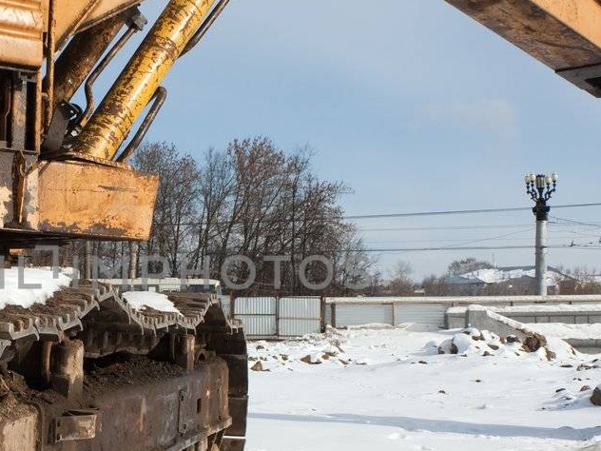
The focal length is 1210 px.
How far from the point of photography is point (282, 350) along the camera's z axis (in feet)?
80.9

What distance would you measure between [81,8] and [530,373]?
13638mm

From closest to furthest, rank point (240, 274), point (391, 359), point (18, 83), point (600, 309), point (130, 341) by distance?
point (18, 83) → point (130, 341) → point (391, 359) → point (600, 309) → point (240, 274)

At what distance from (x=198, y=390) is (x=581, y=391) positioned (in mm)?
9353

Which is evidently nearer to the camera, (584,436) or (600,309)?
(584,436)

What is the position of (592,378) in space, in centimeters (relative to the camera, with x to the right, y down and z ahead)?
(377, 200, 1634)

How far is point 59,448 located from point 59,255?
1975 mm

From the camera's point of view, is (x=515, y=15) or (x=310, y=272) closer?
(x=515, y=15)

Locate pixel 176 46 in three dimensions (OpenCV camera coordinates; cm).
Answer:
(-54, -78, 527)

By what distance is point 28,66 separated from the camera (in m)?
4.09

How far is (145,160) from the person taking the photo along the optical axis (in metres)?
46.4

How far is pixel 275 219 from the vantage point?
4911 centimetres

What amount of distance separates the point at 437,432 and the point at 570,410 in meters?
2.65

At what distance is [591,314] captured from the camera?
35.5 meters

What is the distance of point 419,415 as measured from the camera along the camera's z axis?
12.9 meters

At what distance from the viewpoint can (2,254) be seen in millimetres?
4827

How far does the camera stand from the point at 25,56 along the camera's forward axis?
407cm

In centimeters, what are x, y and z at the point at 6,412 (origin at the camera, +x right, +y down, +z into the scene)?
(-88, 56, 353)

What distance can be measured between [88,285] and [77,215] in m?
0.28

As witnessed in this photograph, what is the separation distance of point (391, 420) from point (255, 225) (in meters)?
37.1

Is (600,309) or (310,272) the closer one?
(600,309)

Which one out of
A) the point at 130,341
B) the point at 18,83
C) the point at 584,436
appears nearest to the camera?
the point at 18,83

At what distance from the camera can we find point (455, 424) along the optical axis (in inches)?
459
